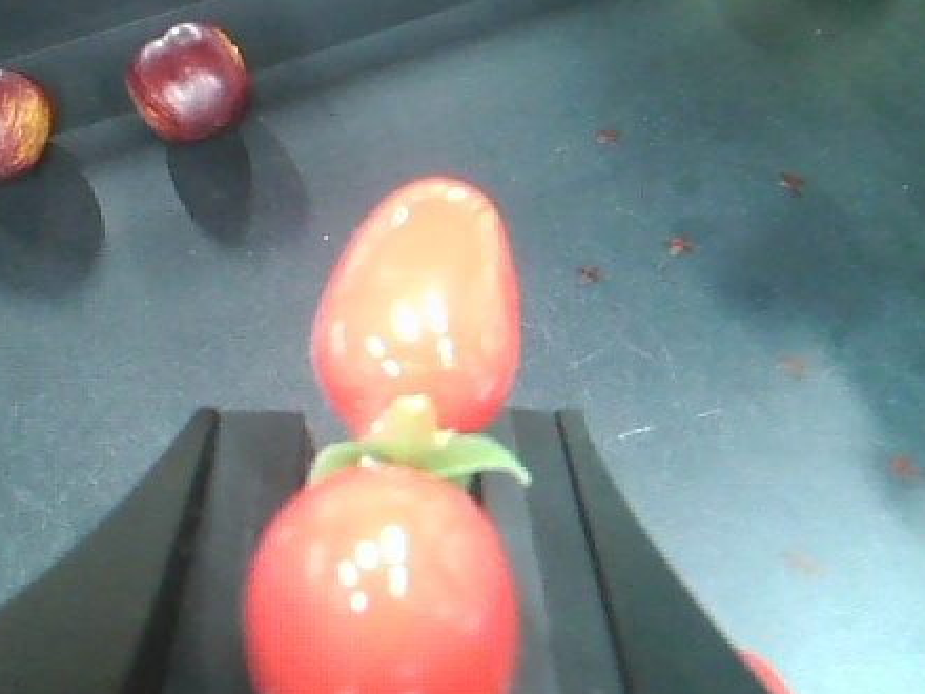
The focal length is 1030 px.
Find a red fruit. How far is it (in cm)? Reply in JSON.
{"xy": [379, 600], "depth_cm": 7.6}
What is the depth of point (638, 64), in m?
0.59
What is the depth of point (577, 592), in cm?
8.6
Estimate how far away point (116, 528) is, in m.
0.09
